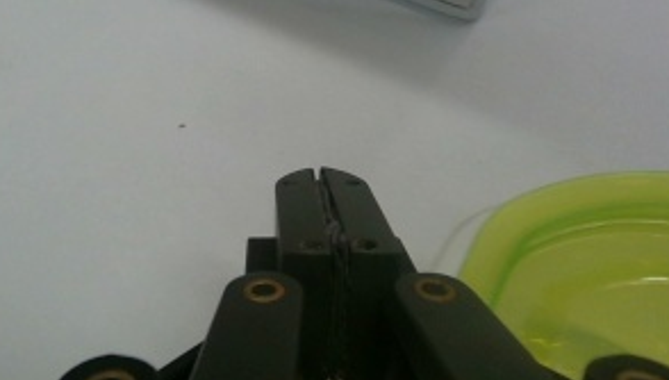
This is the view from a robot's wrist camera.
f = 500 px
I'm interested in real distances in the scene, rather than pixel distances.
> How far do you reckon pixel x=278, y=10 is from pixel x=224, y=201? No need to be exact.
89 millimeters.
> Is pixel x=224, y=201 or is pixel x=360, y=62 the farther one from the camera?
Pixel x=360, y=62.
> What's the camera depth reading for pixel x=278, y=10? No need to be exact.
203 millimeters.
> Which is the more faraway one, pixel x=401, y=37 or pixel x=30, y=153?
Pixel x=401, y=37.
> Report the depth value at pixel x=44, y=5. No need to be exact.
204 millimeters.
> Estimate the camera's range to pixel x=5, y=271. No need to be exact.
151 millimeters.
> If I drew a straight line from pixel x=30, y=153 to pixel x=44, y=5, how long would it be? No need to be exact.
78 millimeters.
